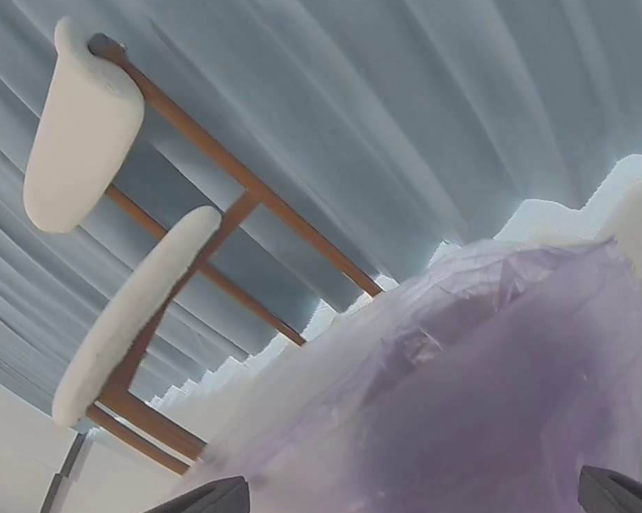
The spot at pixel 391,113 lies at roughly 536 mm from the camera.
From the camera's viewpoint, the closer of the spot at pixel 94,256 and the spot at pixel 606,143 is the spot at pixel 606,143.
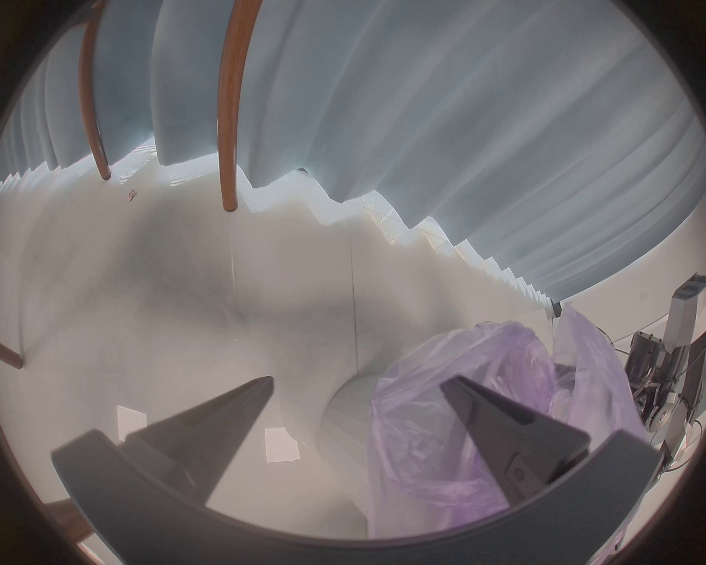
The spot at pixel 370,356 lies at roughly 328 mm from the camera.
From the camera's viewpoint, the closer of the spot at pixel 350,246 and the spot at pixel 522,212 is the spot at pixel 350,246.
